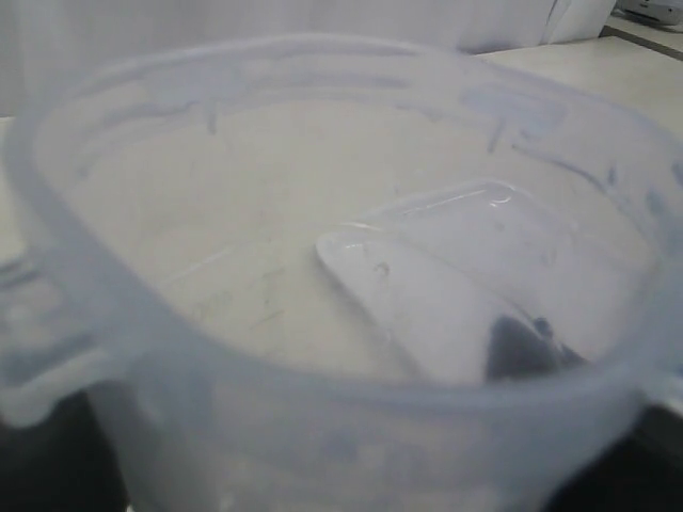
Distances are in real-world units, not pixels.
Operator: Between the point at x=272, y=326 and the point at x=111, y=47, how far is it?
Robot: About 283 millimetres apart.
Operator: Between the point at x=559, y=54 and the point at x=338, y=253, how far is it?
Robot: About 604 millimetres apart.
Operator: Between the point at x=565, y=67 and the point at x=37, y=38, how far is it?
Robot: About 621 millimetres apart.
